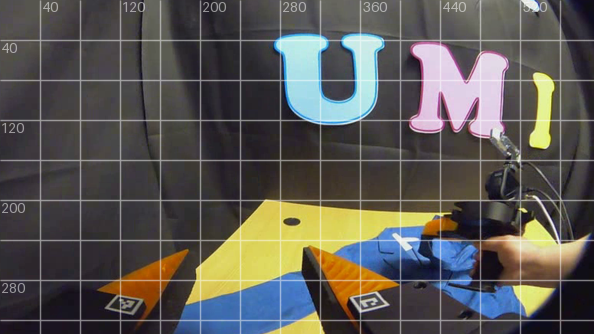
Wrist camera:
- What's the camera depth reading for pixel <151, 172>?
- Roughly 70.2 cm.
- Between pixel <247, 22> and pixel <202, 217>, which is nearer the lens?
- Pixel <247, 22>.
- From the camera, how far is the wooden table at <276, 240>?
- Roughly 63.4 cm.
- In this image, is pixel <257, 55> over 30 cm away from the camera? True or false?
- True.
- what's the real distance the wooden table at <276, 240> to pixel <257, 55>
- Roughly 62.3 cm.
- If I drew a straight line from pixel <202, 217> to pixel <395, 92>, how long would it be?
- Roughly 82.1 cm.
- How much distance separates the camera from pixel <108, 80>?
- Roughly 52.2 cm.
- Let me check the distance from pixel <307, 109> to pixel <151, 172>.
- Roughly 55.6 cm.
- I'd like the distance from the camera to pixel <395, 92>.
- Roughly 65.9 cm.
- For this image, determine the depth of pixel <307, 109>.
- Roughly 72.7 cm.
